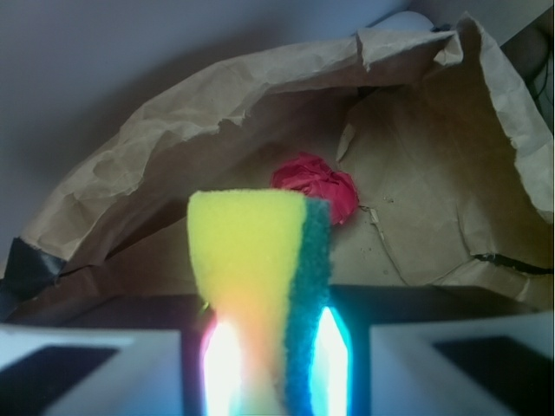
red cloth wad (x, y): <318, 188>
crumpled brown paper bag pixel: <434, 174>
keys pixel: No keys in view
